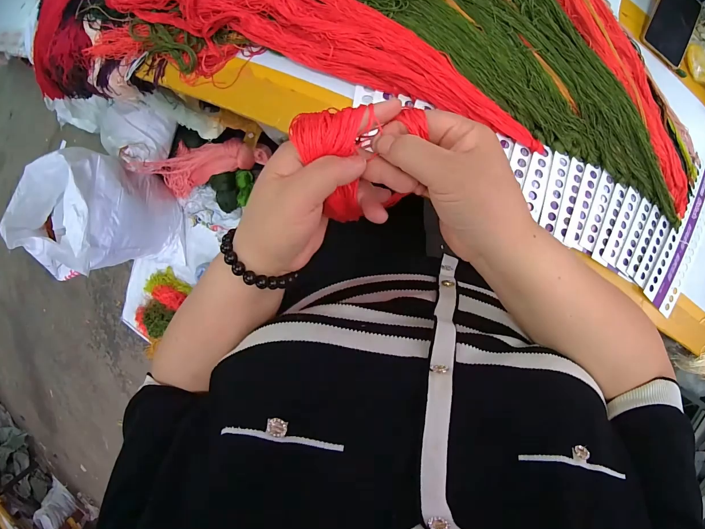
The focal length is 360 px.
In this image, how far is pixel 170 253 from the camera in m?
1.084

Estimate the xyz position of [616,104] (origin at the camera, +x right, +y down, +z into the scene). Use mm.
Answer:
(293, -188, 292)

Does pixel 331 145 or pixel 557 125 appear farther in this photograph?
pixel 557 125

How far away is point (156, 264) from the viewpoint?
1.089m

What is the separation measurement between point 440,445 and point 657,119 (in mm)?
446

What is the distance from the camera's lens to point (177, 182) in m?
0.934

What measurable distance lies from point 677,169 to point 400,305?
1.316ft

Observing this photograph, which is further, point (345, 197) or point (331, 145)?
point (345, 197)

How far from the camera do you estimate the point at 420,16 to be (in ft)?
1.024

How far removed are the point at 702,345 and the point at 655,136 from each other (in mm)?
354

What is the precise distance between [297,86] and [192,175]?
2.260 feet

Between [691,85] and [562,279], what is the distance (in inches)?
19.10

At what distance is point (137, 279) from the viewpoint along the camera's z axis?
1.117 m

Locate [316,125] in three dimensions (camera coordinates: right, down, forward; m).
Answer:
(-0.026, -0.092, 0.223)

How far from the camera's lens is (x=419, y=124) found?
0.745 ft

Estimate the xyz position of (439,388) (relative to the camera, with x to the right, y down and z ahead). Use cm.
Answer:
(5.3, 7.8, 20.8)

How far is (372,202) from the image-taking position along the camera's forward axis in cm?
25.0

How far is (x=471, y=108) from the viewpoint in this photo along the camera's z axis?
33.0cm

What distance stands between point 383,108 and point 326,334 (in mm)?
162

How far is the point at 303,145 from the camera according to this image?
0.224m

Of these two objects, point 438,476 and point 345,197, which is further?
point 345,197

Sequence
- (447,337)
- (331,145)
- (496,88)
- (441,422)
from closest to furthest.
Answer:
(441,422) → (331,145) → (447,337) → (496,88)

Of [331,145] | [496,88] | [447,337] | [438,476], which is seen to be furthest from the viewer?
[496,88]
